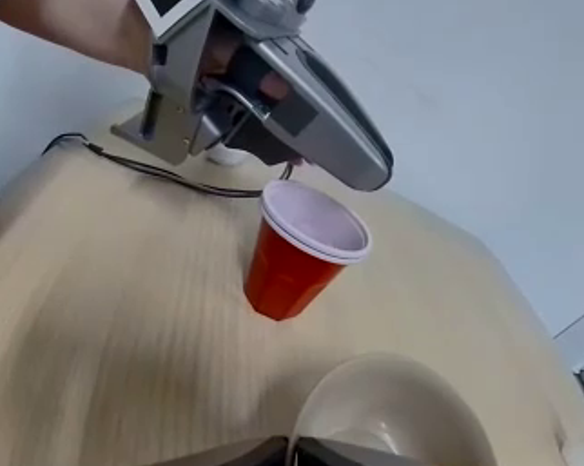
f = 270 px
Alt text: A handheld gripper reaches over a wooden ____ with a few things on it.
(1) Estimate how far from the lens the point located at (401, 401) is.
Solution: around 12.0 cm
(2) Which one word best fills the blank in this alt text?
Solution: table
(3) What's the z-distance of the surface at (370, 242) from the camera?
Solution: around 17.2 cm
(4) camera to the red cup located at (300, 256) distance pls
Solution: around 15.1 cm
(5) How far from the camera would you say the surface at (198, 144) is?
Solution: around 18.3 cm
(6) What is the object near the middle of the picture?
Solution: A red plastic cup
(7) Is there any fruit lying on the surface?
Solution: No, there's no fruit in view.
